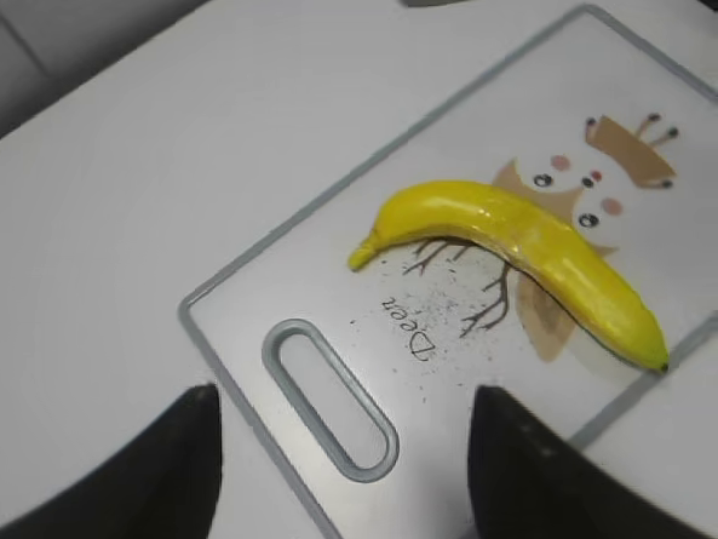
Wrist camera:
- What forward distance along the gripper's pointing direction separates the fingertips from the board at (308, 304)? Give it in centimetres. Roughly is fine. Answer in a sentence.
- Projected onto the approach axis, the distance from the fingertips to the board at (308, 304) comes to 25 cm.
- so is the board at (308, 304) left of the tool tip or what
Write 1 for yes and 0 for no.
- 1
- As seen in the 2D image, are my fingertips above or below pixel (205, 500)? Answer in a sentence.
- In the 2D image, the fingertips are above pixel (205, 500).
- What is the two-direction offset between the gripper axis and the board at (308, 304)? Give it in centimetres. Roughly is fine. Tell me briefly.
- Shift 2 cm left and 8 cm down.
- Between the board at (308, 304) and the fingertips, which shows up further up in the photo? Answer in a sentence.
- The board at (308, 304) is further up in the photo.
